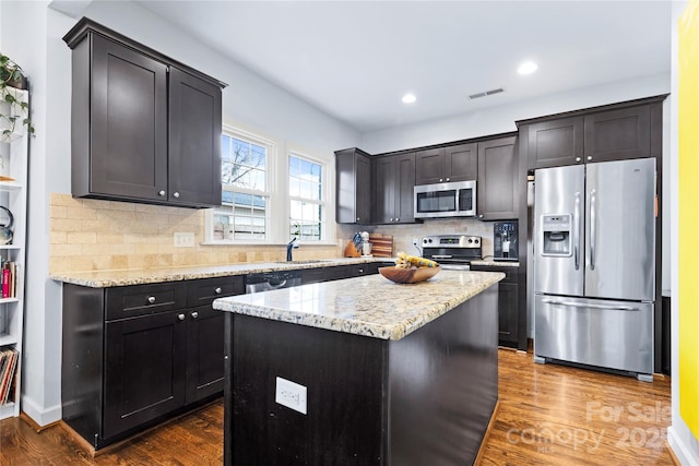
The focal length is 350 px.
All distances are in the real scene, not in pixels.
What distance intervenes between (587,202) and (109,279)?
3818 mm

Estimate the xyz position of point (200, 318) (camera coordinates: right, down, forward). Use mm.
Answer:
(-987, 564, 2309)

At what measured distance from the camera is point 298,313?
40.6 inches

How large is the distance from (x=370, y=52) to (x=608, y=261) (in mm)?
2899

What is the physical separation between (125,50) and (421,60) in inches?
97.5

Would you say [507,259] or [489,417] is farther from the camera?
[507,259]

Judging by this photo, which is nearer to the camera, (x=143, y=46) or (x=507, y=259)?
(x=143, y=46)

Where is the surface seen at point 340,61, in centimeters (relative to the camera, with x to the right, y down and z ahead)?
(-9, -168, 341)

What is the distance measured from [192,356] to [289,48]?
8.86 feet

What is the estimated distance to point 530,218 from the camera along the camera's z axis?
381 cm

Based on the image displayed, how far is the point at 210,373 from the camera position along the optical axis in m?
2.37

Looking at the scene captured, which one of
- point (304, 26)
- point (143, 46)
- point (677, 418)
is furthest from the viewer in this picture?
point (304, 26)

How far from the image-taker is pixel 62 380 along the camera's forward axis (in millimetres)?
2164

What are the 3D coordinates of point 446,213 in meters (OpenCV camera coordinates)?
(1.25, -0.25, 4.50)

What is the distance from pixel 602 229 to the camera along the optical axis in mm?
3184

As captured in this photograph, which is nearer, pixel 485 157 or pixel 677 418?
pixel 677 418

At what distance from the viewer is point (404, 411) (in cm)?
103

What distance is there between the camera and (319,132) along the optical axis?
467cm

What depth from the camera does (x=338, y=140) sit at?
5.05 meters

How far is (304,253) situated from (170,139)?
2.15 m

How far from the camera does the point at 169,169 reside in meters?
2.51

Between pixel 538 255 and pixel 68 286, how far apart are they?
12.7 feet

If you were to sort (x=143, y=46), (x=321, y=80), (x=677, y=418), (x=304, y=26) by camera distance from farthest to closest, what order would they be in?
1. (x=321, y=80)
2. (x=304, y=26)
3. (x=143, y=46)
4. (x=677, y=418)
